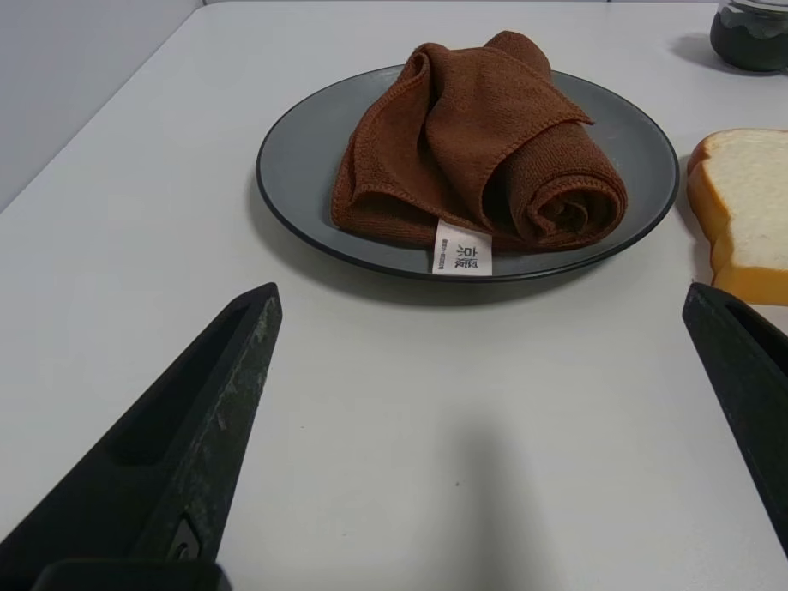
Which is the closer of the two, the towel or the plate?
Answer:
the towel
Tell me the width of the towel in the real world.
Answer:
~12.3 cm
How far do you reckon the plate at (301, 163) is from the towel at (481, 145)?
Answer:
~10.6 cm
